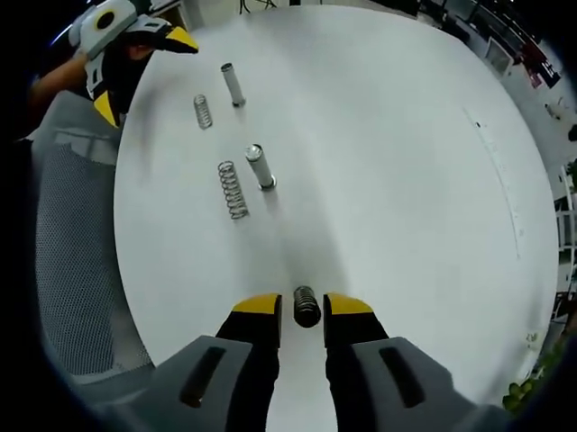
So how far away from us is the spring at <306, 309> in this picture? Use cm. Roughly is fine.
Somewhere near 10 cm.
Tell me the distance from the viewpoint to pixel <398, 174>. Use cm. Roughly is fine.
17 cm, roughly.
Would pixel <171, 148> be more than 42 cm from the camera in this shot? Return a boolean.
False
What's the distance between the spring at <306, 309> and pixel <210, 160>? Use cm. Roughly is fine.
Roughly 16 cm.
